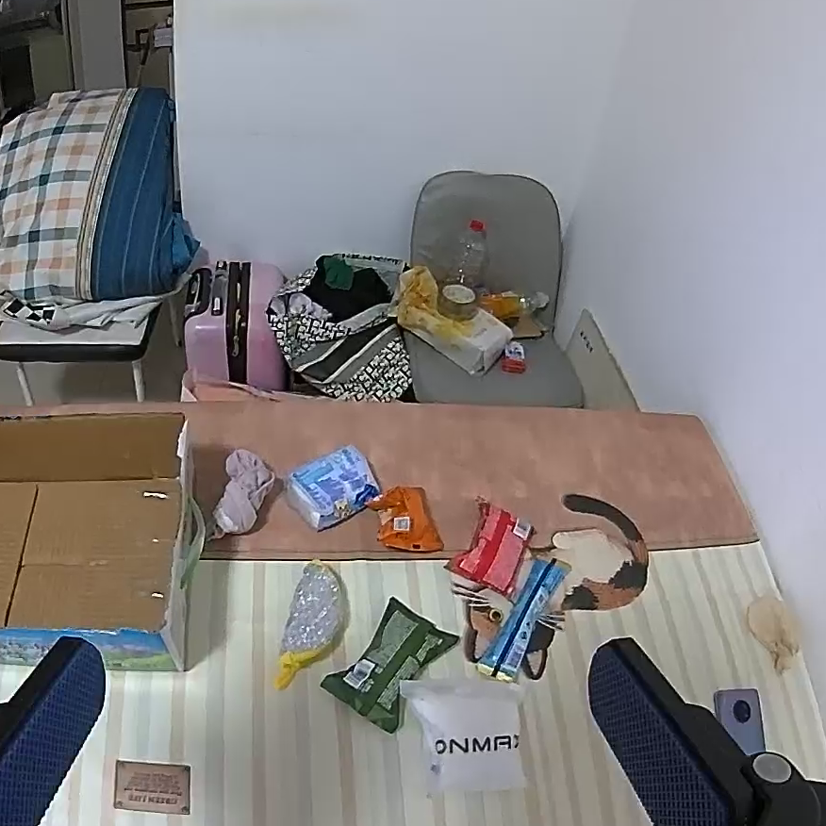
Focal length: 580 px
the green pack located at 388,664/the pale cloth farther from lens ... The pale cloth
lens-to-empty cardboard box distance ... 60.1 centimeters
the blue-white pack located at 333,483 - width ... 10.1 centimeters
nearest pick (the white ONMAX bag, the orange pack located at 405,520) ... The white ONMAX bag
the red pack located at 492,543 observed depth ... 62.9 centimeters
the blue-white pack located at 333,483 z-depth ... 66.4 centimeters
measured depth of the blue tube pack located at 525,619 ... 58.4 centimeters
